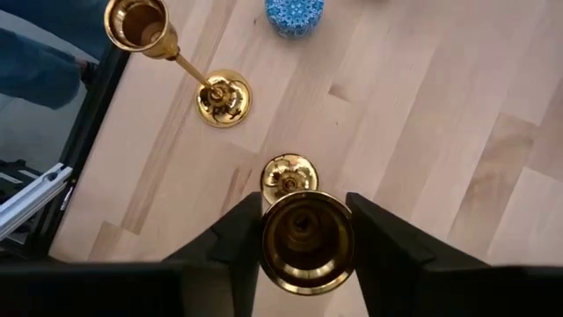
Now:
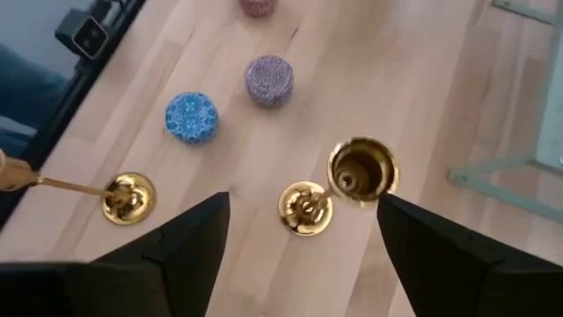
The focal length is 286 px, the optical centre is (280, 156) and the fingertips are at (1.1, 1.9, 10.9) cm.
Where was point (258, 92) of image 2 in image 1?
out of view
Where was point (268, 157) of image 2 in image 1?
[375, 54]
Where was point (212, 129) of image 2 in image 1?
[319, 17]
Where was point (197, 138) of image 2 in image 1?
[304, 27]
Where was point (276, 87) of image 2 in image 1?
out of view
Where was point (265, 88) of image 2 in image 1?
out of view
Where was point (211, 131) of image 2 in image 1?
[317, 20]
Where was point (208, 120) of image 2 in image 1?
[317, 4]
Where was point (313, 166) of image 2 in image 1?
[427, 65]
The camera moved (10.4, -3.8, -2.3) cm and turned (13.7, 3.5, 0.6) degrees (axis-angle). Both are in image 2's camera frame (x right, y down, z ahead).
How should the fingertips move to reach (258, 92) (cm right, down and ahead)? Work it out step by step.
In image 1: out of view, so can't triangulate
Estimated depth: about 35.7 cm
Right of the camera = (x - centre x) * depth / focal length = (258 - 280) * 35.7 / 286 = -2.7 cm
Down from the camera = (y - centre y) * depth / focal length = (92 - 156) * 35.7 / 286 = -8.0 cm
Offset = (right, down, depth) - fingertips = (-2.7, -8.0, 35.7) - (1.1, 1.9, 10.9) = (-3.8, -9.9, 24.8) cm
Would the fingertips close on that exact spot? no
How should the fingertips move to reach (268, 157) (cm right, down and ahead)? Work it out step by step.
In image 1: (375, 54)
Lens distortion: small
With the camera's turn undone = (375, 54) rotated by (-13.7, -3.5, -0.6) degrees = (351, 127)
Disparity in x = 351 - 268 = 83 px
Pixels from centre = 351 - 280 = 71 px
Depth = (focal length * move right - pixels from centre * move ahead) / disparity = (286 * 10.4 - 71 * (-2.3)) / 83 = (2974.4 - (-163.3)) / 83 = 3137.7 / 83 = 37.8 cm
Right of the camera = (x - centre x) * depth / focal length = (268 - 280) * 37.8 / 286 = -1.6 cm
Down from the camera = (y - centre y) * depth / focal length = (157 - 156) * 37.8 / 286 = 0.1 cm
Offset = (right, down, depth) - fingertips = (-1.6, 0.1, 37.8) - (1.1, 1.9, 10.9) = (-2.7, -1.8, 26.9) cm
Would the fingertips close on that exact spot? no
